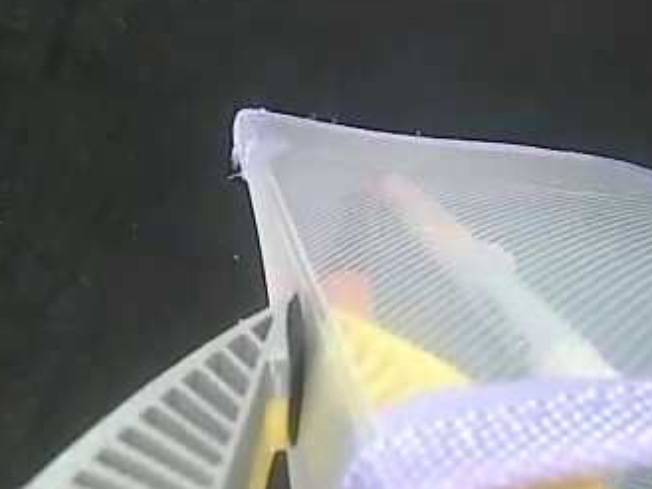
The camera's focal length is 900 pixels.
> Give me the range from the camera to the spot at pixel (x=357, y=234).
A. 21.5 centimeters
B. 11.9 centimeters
A
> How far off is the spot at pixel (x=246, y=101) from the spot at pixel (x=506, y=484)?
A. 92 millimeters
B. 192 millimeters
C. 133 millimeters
B
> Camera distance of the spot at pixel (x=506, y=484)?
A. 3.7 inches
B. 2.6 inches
A
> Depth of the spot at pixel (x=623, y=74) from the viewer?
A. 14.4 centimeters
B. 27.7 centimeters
B
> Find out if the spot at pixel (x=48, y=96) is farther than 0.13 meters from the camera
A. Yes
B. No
A
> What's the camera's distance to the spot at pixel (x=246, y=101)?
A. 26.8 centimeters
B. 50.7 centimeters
A
